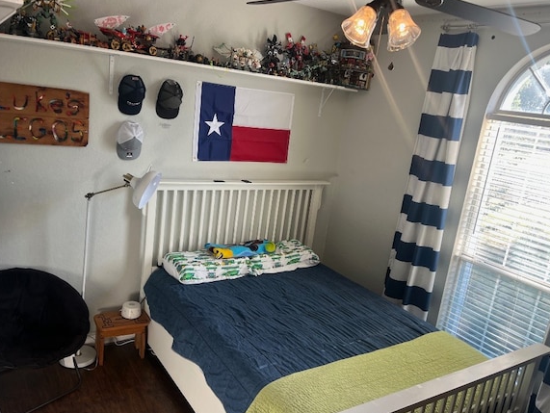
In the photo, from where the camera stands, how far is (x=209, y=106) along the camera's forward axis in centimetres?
321

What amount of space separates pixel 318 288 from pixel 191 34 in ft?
6.14

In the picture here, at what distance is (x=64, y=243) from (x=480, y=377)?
2.43 metres

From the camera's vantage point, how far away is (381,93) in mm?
3607

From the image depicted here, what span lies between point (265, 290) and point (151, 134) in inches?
49.6

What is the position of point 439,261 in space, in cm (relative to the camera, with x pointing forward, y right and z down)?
(322, 113, 38)

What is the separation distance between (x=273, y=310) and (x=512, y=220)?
1.54 m

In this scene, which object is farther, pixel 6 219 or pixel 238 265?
pixel 238 265

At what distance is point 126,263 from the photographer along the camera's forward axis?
317 centimetres

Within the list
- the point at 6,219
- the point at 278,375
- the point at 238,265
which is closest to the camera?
the point at 278,375

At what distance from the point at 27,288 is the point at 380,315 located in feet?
6.97

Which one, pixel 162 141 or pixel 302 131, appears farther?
pixel 302 131

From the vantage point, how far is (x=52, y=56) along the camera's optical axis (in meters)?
2.63

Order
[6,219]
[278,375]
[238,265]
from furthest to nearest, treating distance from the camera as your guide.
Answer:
1. [238,265]
2. [6,219]
3. [278,375]

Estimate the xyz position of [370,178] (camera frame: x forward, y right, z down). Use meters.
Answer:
(3.72, 0.75, -0.22)

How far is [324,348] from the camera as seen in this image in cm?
240

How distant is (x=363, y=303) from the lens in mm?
3005

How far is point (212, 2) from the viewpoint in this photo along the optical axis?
3.05 metres

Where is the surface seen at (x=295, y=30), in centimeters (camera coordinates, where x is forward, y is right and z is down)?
(346, 15, -130)

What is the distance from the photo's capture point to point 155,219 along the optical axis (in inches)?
123

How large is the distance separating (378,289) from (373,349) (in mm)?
1251

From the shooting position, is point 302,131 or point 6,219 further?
point 302,131

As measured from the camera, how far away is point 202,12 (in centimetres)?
304
